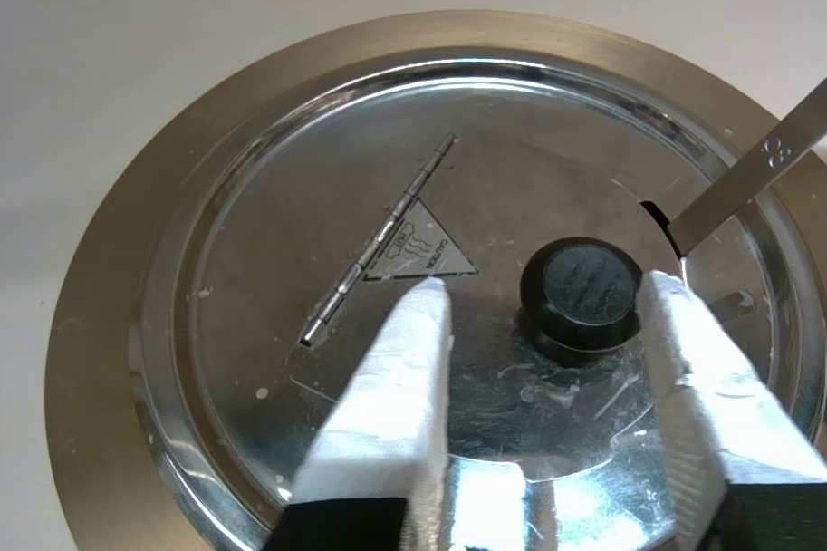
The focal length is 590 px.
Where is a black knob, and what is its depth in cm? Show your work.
Position in the image: (582, 275)
Opposite edges: (580, 237), (580, 364)
Span in pixels = 364 - 237 = 127 px
Real span ≈ 4.4 cm
Distance = focal length * real span / span in pixels = 590 * 4.4 / 127 = 20.4 cm
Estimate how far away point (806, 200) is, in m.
0.25
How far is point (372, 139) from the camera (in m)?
0.25
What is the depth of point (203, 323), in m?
0.21
